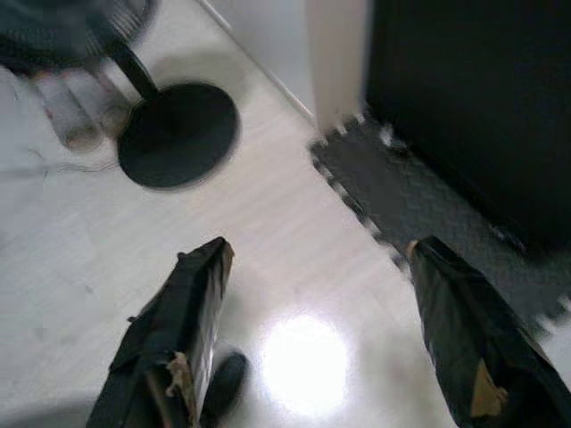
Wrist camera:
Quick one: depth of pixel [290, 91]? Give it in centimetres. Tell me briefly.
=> Judging by eye, pixel [290, 91] is 82.0 cm from the camera.
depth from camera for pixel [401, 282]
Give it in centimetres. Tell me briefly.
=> Measured from the camera, pixel [401, 282] is 68.7 cm away.
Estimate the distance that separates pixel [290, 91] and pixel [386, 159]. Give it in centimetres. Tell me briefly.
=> Going straight from pixel [290, 91] to pixel [386, 159] covers 26.4 cm.
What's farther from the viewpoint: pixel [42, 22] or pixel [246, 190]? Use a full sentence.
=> As for pixel [42, 22] and pixel [246, 190], the farther away is pixel [246, 190].
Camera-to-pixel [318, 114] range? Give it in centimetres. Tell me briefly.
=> The camera depth at pixel [318, 114] is 77.1 cm.
